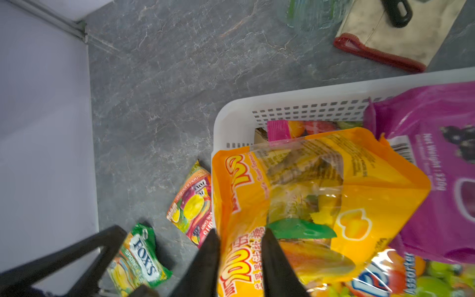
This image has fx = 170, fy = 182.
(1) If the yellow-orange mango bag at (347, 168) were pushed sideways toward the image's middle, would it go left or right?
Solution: left
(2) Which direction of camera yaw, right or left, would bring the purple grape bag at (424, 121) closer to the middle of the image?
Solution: right
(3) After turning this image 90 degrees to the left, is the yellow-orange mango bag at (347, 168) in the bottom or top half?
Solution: top
